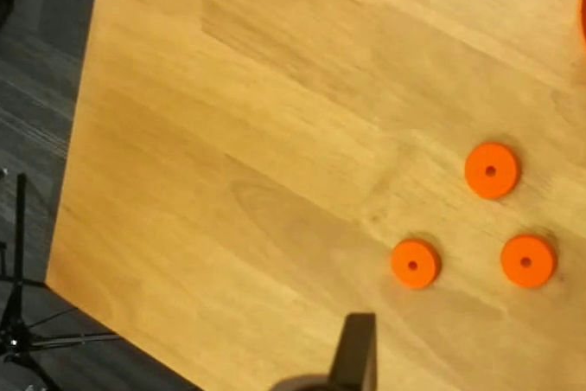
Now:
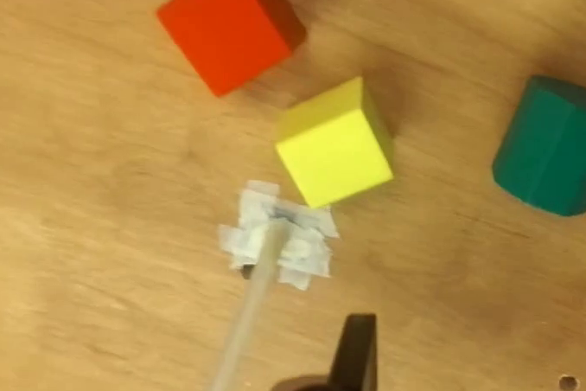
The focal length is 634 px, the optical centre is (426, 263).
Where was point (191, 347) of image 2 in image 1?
out of view
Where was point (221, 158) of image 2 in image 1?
out of view
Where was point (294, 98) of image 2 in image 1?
out of view
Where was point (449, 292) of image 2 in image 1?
out of view
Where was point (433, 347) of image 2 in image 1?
out of view
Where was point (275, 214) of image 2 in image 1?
out of view
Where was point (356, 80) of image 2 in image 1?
out of view
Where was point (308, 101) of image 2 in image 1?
out of view
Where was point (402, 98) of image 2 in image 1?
out of view
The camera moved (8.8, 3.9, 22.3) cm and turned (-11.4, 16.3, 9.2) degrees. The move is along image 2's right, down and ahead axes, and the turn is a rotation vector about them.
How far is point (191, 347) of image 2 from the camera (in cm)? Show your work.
In image 1: out of view, so can't triangulate
Depth: about 30.1 cm
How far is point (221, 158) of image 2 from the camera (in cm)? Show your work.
In image 1: out of view, so can't triangulate
Depth: about 25.5 cm
